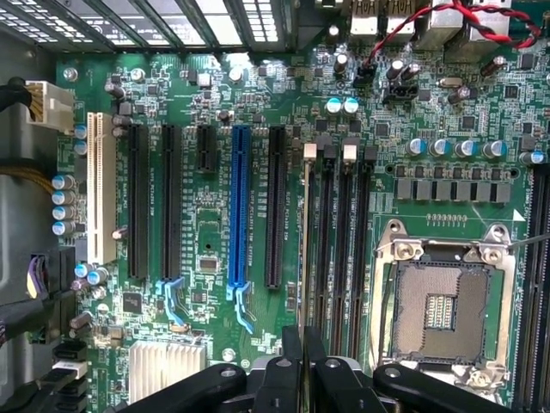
Q: Depth of the point at (190,76) from the viewer (centimetres)? A rough figure will do.
A: roughly 20 cm
Q: I want to know how far the ram located at (305,242) is from the camera. (Unit: centimetres) A rough figure will do.
A: roughly 19 cm
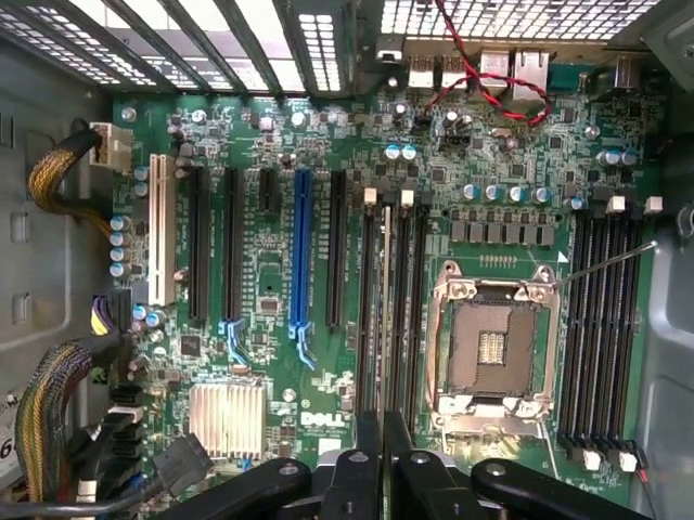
Q: Depth of the point at (447,166) from the viewer (centimetres)? A rough figure will do.
A: roughly 25 cm
Q: I want to know how far the point at (475,333) is from the camera. (Unit: centimetres) A rough figure will do.
A: roughly 25 cm
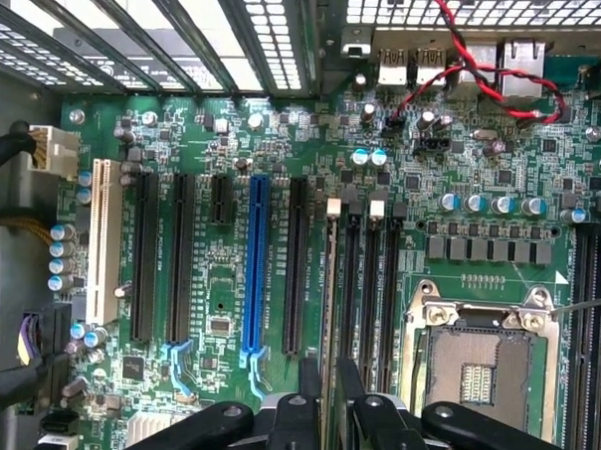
Q: Depth of the point at (228,360) from the viewer (centimetres)? A rough figure will do.
A: roughly 21 cm
Q: I want to know how far the bare CPU socket located at (480,365) is from the camera. (Unit: centimetres) A rough figure will do.
A: roughly 20 cm
